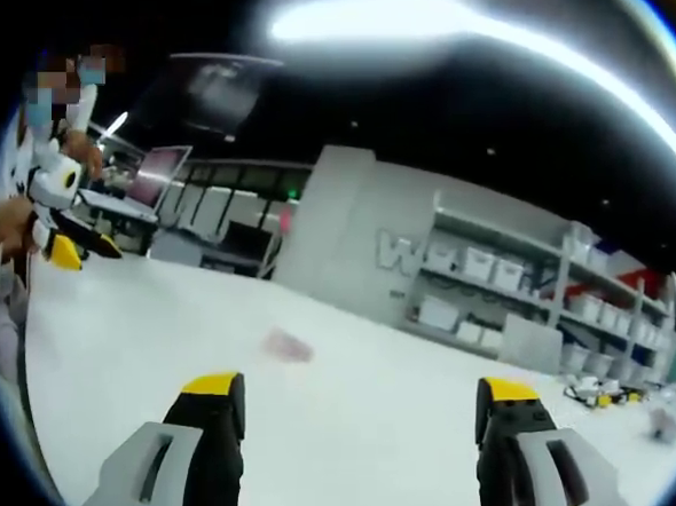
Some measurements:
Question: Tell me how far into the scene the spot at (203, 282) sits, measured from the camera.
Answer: ~2.3 ft

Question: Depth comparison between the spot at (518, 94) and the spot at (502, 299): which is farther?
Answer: The spot at (502, 299)

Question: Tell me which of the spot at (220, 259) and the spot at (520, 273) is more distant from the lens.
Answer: The spot at (220, 259)

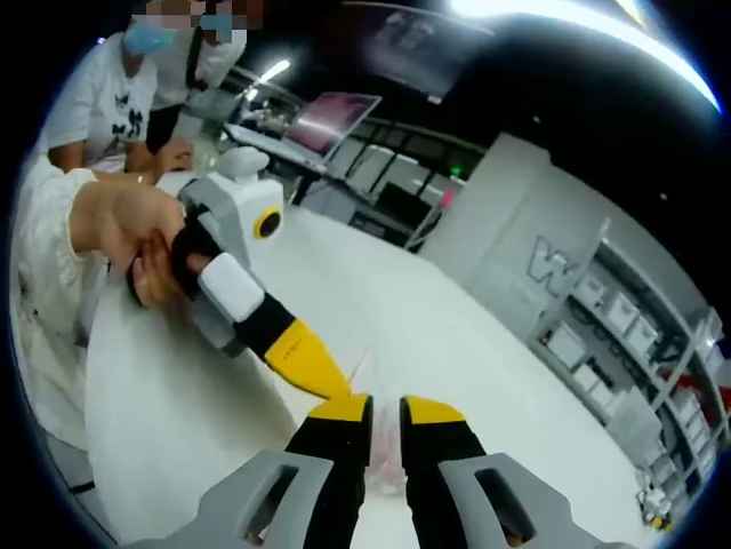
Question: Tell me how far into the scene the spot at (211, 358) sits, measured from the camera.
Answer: ~0.5 ft

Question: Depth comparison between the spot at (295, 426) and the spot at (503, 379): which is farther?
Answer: The spot at (503, 379)

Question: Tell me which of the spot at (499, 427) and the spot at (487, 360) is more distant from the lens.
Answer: The spot at (487, 360)

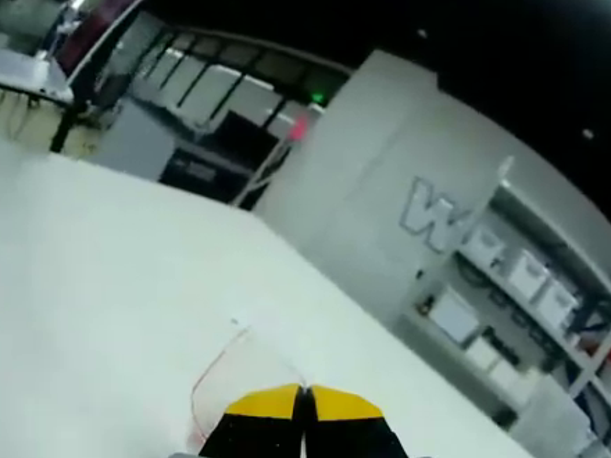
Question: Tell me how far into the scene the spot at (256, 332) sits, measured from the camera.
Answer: ~1.4 ft

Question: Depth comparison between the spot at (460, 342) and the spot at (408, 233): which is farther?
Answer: The spot at (408, 233)

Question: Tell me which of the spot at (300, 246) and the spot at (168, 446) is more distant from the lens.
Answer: The spot at (300, 246)

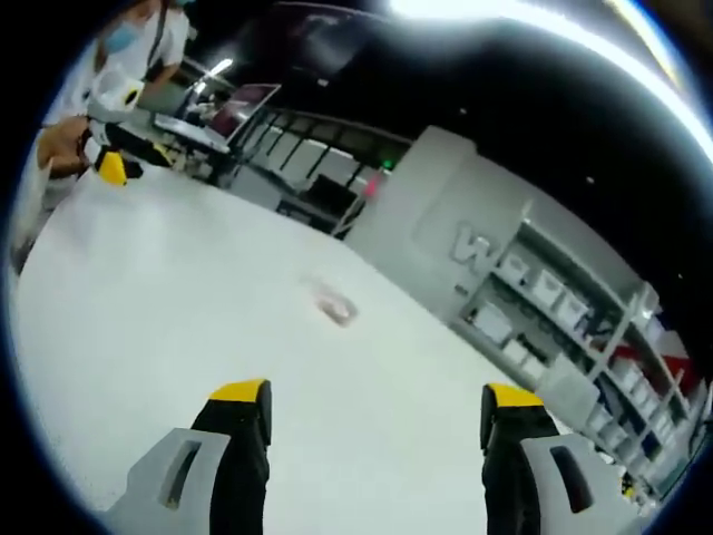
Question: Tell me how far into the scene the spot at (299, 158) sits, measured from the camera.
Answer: ~14.9 ft

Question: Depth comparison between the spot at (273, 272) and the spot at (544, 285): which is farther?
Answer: The spot at (544, 285)

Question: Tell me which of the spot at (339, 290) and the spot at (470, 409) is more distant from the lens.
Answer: The spot at (339, 290)

